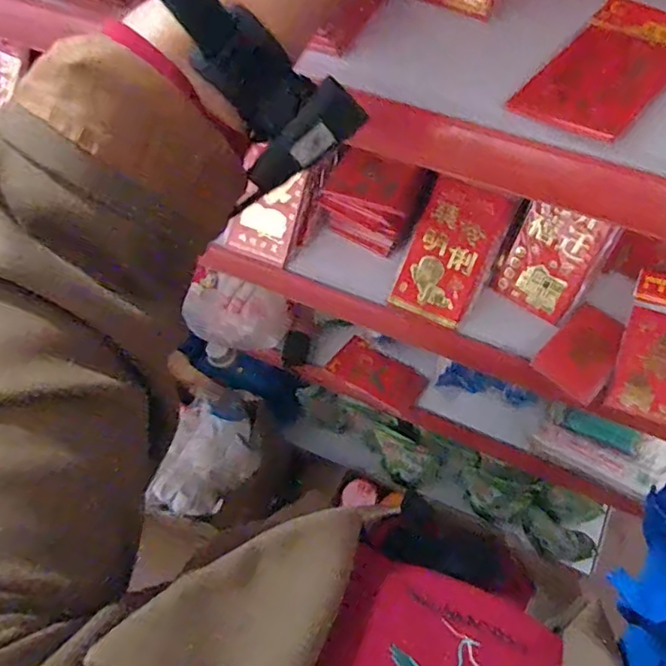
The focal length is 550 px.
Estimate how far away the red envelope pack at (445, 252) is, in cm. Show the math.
Edges: (481, 188), (423, 317)
Real size ≈ 16.1 cm
Apparent size = √((481 − 423)² + (317 − 188)²) = 141 px
Distance from the camera = focal length × real size / apparent size = 550 × 16.1 / 141 = 62.8 cm
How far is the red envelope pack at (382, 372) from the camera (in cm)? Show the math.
Edges: (333, 356), (416, 405)
Real size ≈ 16.5 cm
Apparent size = √((416 − 333)² + (405 − 356)²) = 96 px
Distance from the camera = focal length × real size / apparent size = 550 × 16.5 / 96 = 94.5 cm
